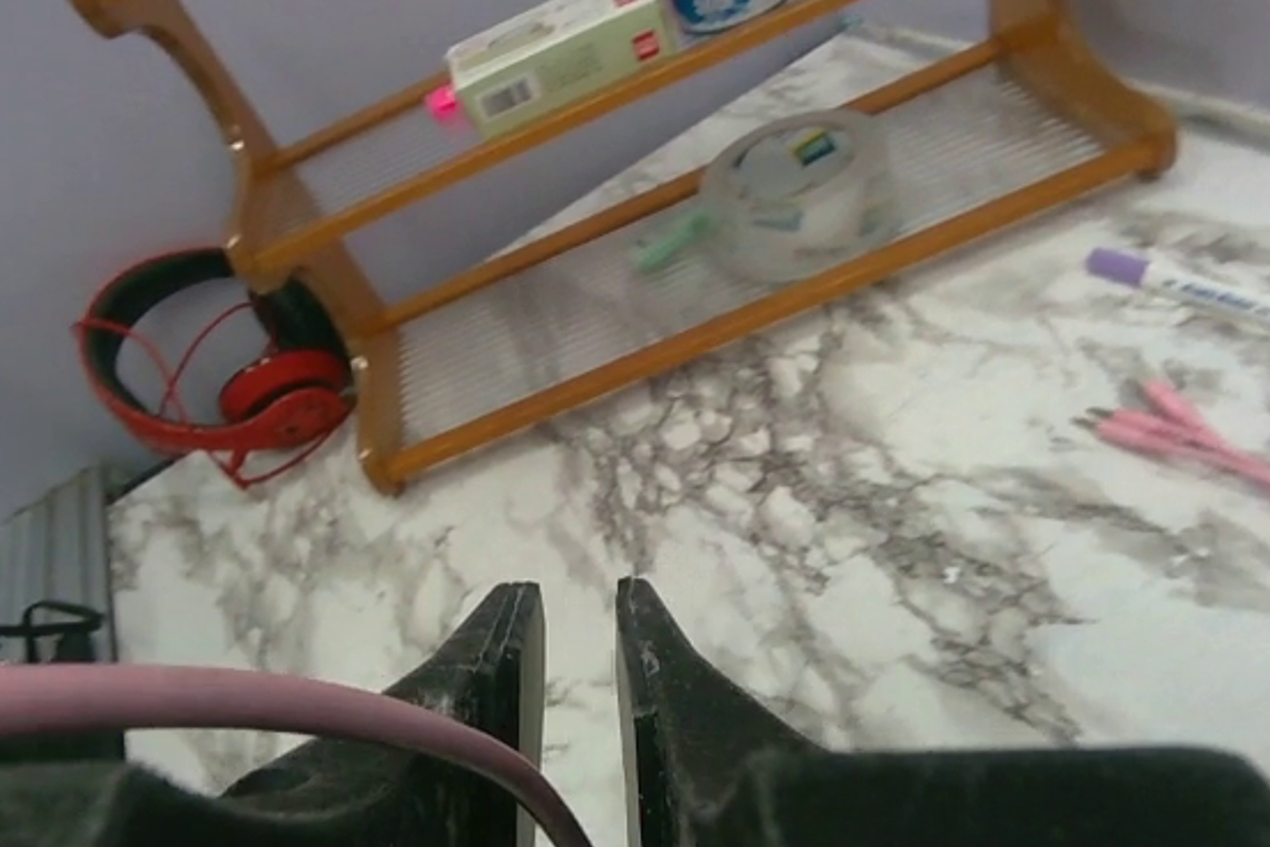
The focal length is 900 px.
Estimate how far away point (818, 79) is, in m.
0.719
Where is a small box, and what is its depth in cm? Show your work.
Pixel: (559, 51)
Endpoints: (460, 98), (664, 3)
Size in pixels = √((664 - 460)² + (98 - 3)²) = 225 px
True size ≈ 11.3 cm
Distance from the camera = focal length · true size / size in pixels = 900 · 11.3 / 225 = 45.2 cm
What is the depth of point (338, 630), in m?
0.507
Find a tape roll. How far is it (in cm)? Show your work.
Pixel: (798, 198)
Endpoints: (710, 215), (890, 179)
Size in pixels = √((890 - 710)² + (215 - 179)²) = 184 px
True size ≈ 10.6 cm
Distance from the camera = focal length · true size / size in pixels = 900 · 10.6 / 184 = 51.8 cm
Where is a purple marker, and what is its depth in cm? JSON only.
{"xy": [1257, 308], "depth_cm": 41.5}
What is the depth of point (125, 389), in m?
0.608
